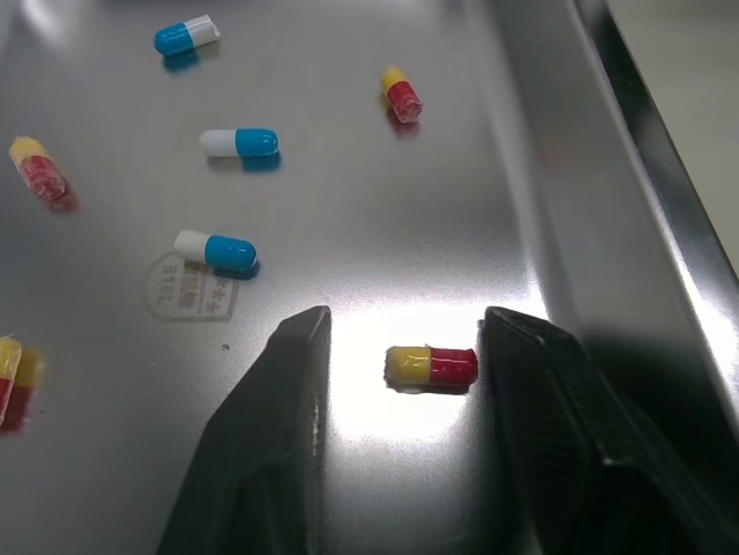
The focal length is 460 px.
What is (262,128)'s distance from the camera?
12.2 cm

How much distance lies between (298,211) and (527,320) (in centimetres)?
6.7

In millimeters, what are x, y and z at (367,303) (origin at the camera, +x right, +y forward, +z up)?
(-1, 109, -6)

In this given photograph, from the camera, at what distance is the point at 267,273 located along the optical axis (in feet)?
0.375

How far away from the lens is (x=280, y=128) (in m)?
0.135

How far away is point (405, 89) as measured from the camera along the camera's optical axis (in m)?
0.127

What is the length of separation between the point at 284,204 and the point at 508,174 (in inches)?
2.42

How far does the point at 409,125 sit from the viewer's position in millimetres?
134

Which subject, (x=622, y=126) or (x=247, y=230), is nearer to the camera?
(x=622, y=126)

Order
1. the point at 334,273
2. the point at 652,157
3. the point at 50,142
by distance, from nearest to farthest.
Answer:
the point at 652,157 → the point at 334,273 → the point at 50,142

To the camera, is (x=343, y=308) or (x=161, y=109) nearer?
(x=343, y=308)

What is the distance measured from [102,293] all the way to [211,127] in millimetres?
58

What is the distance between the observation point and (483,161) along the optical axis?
4.95 inches

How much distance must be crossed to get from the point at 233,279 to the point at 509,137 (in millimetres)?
85

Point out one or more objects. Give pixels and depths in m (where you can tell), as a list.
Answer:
- small shield-shaped stamp [191,290]: 0.113 m
- tray [554,175]

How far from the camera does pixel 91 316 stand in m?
0.110

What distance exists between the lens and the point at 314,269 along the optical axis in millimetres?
114

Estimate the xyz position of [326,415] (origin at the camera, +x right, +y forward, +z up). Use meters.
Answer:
(-0.010, 0.097, -0.030)
